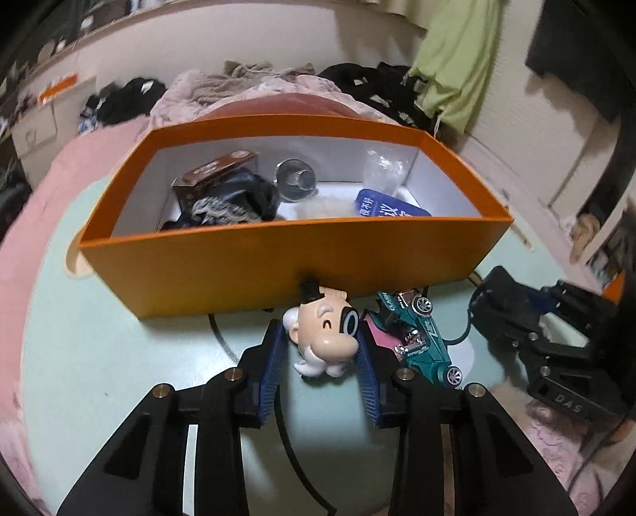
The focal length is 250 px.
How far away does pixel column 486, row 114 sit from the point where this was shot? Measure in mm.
675 millimeters
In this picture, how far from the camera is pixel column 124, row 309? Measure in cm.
12.8 centimeters
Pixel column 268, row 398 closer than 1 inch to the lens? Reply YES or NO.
NO
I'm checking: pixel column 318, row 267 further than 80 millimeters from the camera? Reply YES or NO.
YES
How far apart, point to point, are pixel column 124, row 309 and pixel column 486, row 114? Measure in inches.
47.7 inches
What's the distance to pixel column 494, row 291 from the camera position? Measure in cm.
13.5 centimeters
